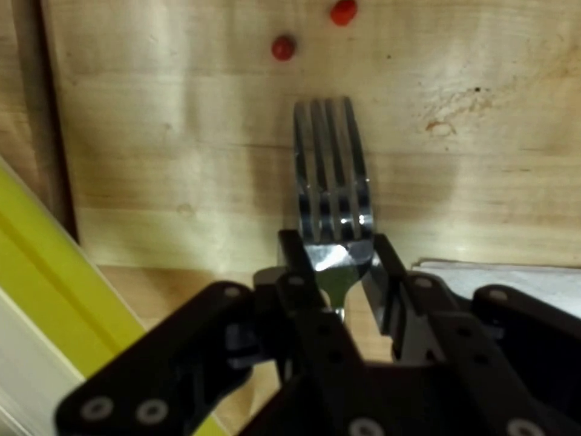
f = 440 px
In this picture, how far from the camera is the point at (510, 34)?
A) 15.2 cm
B) 9.3 cm
Answer: A
Distance of the silver fork at (336, 255) from the lens?
A) 16.3 cm
B) 32.7 cm
Answer: A
Using depth, how far is the yellow container at (45, 242) from the point at (16, 264)?
A) 4.4 cm
B) 7.1 cm
C) 2.7 cm
D) 1.7 cm
Answer: D
